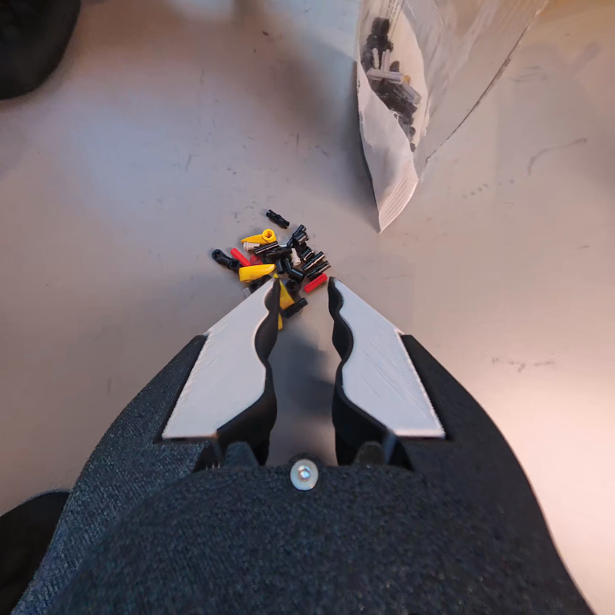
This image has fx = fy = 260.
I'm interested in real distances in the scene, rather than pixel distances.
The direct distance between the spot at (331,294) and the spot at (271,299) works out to 0.03 m.
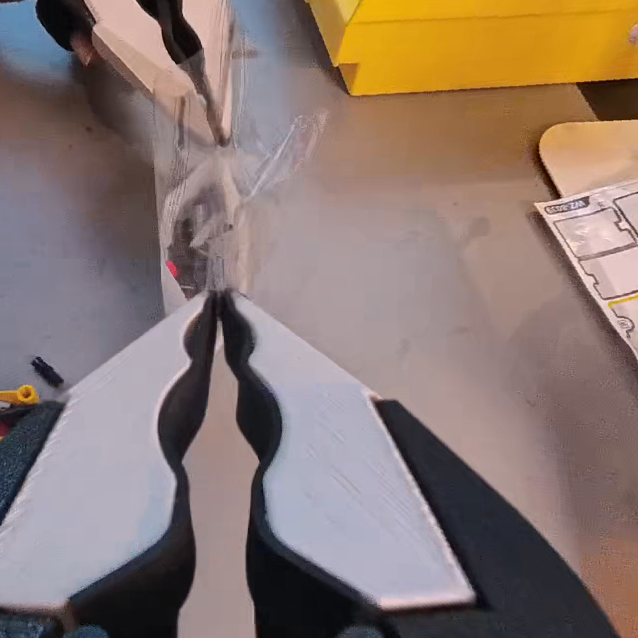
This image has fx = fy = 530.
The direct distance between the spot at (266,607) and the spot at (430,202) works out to 0.27 m.
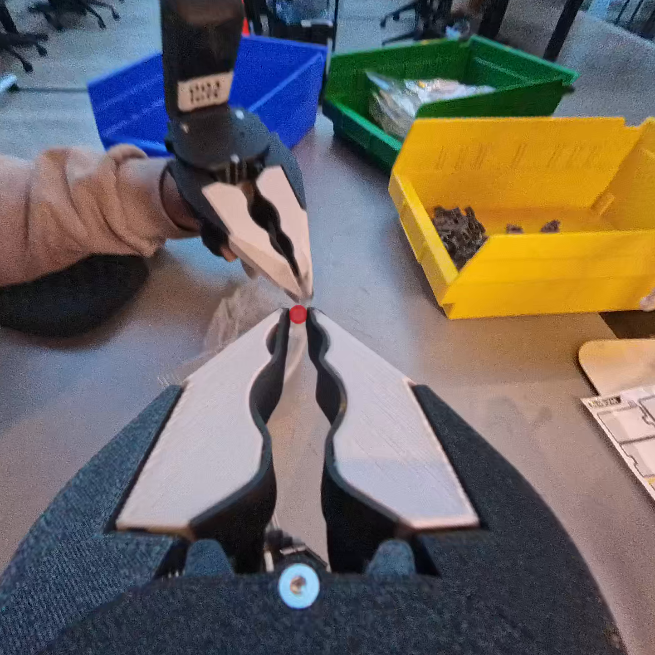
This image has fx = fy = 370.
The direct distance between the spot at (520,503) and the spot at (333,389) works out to 0.05 m.
